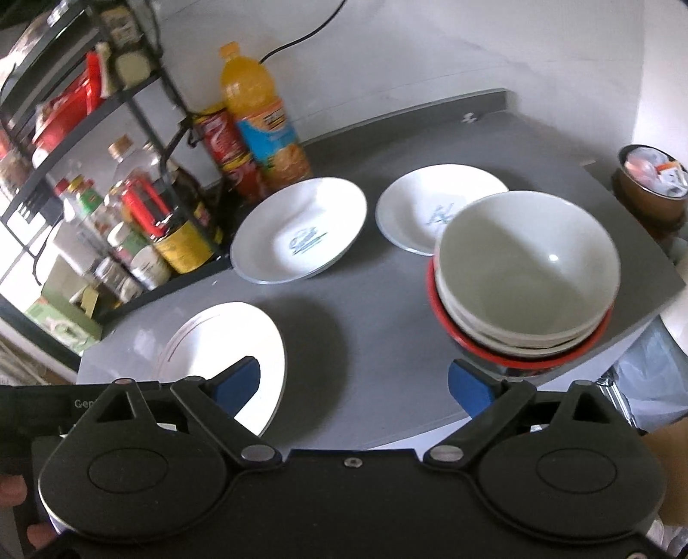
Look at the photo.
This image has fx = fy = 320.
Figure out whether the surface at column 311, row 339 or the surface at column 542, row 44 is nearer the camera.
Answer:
The surface at column 311, row 339
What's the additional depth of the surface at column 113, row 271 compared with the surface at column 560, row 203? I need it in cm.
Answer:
20.3 centimeters
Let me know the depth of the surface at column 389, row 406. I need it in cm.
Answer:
28.2 centimeters
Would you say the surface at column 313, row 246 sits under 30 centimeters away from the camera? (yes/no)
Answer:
No
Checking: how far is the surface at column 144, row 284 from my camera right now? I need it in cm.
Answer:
46.5 centimeters
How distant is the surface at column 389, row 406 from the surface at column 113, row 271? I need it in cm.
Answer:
49.6 centimeters
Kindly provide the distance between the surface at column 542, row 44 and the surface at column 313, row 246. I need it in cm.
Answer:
62.8 centimeters
